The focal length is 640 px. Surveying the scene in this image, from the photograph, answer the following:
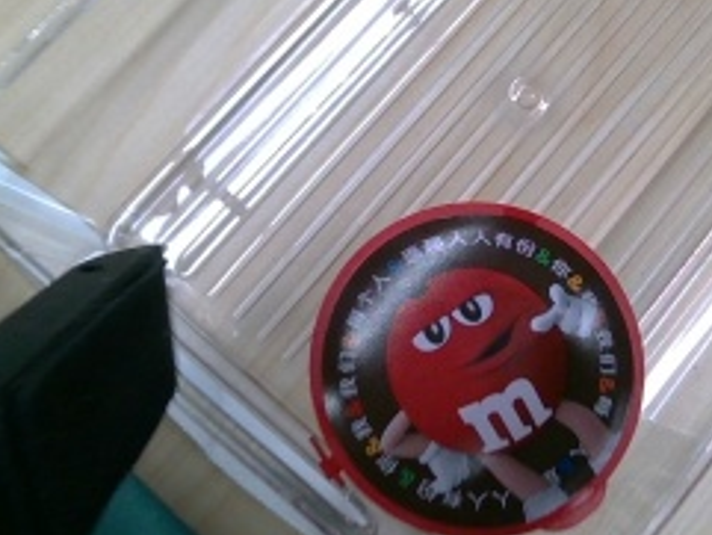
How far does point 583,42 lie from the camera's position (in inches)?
8.45

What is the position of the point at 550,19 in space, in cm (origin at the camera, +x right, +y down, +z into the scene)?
(6.8, -8.6, 21.7)

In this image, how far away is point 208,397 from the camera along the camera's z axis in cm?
20.3

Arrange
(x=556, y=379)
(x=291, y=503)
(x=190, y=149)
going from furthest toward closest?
1. (x=190, y=149)
2. (x=291, y=503)
3. (x=556, y=379)

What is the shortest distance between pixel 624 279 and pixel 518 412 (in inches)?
4.60

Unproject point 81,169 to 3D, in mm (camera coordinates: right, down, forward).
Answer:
(-90, -32, 220)

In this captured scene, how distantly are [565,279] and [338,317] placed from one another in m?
0.039

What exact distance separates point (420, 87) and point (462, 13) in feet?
0.101

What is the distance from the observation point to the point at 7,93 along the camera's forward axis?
22.6 centimetres

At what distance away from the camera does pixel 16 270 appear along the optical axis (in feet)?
0.705

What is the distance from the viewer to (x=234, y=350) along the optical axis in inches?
8.11

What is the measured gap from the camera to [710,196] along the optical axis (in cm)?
20.3

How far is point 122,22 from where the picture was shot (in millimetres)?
227

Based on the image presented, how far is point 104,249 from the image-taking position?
0.214 meters

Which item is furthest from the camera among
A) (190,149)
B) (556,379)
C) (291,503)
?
(190,149)

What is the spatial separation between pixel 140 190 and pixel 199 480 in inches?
3.73

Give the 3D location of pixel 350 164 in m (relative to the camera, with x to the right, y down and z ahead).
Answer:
(-0.001, -0.034, 0.213)

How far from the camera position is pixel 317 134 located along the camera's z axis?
0.216 metres

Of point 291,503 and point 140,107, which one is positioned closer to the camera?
point 291,503

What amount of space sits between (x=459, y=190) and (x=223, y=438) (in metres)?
0.108

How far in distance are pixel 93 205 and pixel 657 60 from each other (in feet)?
0.641

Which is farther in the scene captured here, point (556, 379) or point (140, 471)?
point (140, 471)
